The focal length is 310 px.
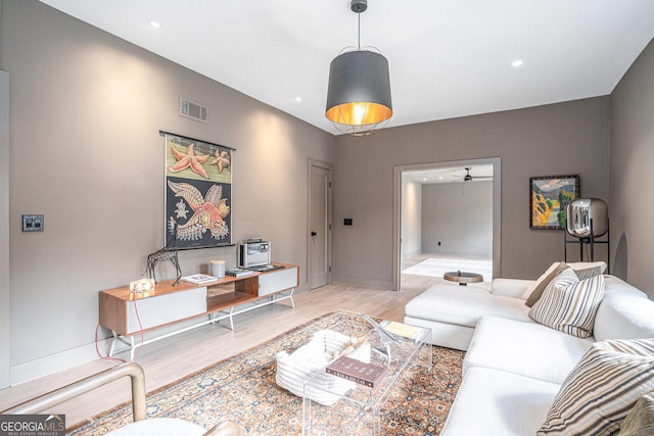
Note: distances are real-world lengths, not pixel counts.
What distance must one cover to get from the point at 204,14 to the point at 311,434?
3.13 meters

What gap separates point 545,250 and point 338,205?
3375 mm

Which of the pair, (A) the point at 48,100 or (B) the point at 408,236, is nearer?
(A) the point at 48,100

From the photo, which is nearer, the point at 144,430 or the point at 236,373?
the point at 144,430

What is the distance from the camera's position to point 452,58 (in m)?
3.17

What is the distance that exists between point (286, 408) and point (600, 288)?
91.8 inches

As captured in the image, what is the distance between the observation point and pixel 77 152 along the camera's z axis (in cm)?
262

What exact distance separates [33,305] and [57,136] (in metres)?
1.34

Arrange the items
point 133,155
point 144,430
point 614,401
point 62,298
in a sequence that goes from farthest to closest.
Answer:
point 133,155
point 62,298
point 144,430
point 614,401

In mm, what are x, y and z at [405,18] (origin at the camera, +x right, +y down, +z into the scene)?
(635, -1620, 2529)

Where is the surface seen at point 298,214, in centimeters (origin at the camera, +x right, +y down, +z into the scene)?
(-46, -5, 513)

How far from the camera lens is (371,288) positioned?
5.60m

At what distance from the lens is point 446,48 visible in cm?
297

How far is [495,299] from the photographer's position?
3.06 meters

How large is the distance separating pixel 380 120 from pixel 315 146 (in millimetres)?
3001

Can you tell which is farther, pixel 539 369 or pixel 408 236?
pixel 408 236

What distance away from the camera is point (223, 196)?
3814 millimetres

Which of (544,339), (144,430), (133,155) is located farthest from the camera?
(133,155)

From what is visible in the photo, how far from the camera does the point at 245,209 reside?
4160mm

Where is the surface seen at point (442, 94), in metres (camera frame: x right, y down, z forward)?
(1.51, -1.61, 4.06)

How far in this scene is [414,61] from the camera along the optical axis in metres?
3.24

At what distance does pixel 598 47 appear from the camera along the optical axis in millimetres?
2938

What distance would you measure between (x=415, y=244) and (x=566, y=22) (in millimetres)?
8423
